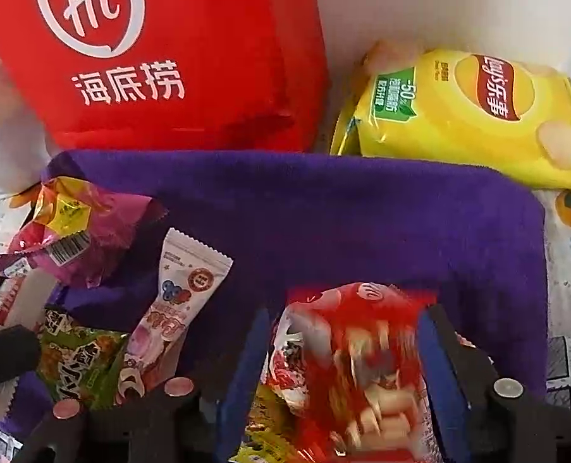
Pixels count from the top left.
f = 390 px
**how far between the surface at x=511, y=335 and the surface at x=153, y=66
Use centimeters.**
24.1 cm

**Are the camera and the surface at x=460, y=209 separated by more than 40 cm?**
No

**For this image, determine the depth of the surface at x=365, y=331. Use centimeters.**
14.5 cm

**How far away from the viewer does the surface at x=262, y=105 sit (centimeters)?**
21.8 cm

